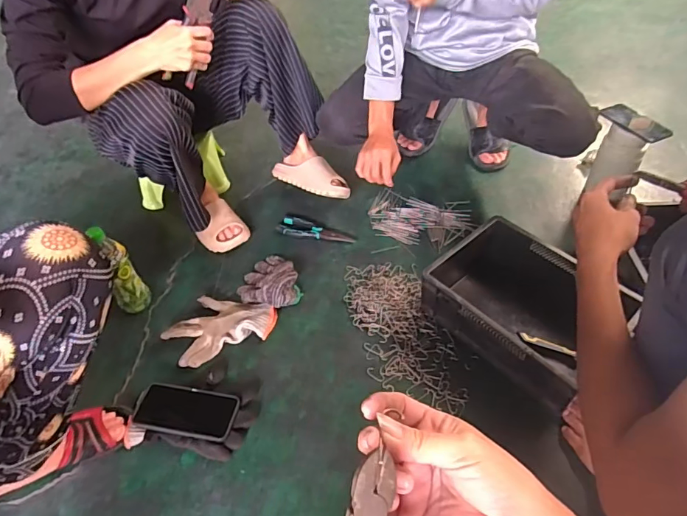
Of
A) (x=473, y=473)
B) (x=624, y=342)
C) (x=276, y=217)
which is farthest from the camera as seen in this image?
(x=276, y=217)

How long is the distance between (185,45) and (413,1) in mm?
465

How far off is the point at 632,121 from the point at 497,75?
1.076 feet

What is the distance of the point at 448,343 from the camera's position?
0.903m

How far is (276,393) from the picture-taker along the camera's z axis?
853 millimetres

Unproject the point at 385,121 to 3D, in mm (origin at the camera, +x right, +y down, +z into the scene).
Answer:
(96, -313, 1029)

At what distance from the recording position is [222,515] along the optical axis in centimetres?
71.3

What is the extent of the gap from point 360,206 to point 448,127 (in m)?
0.498

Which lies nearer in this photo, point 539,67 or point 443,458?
point 443,458

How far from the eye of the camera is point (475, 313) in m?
0.814

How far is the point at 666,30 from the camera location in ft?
5.827

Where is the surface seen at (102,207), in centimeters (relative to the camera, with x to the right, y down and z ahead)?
(-65.1, -13.7, 124.4)

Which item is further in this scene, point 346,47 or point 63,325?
point 346,47

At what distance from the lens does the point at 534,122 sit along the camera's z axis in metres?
0.934

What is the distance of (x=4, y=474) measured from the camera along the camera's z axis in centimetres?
67.9

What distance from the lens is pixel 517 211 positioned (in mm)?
1150

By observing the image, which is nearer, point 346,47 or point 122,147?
point 122,147

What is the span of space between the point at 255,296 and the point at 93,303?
37.8 centimetres

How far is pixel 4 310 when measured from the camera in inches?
21.77

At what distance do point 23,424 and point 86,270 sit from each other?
0.849 feet

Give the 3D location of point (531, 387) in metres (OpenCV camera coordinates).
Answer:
(0.338, 0.233, 0.809)

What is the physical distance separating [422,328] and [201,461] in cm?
47.3

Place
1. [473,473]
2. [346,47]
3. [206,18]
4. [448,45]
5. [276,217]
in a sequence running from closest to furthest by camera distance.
[473,473], [206,18], [448,45], [276,217], [346,47]
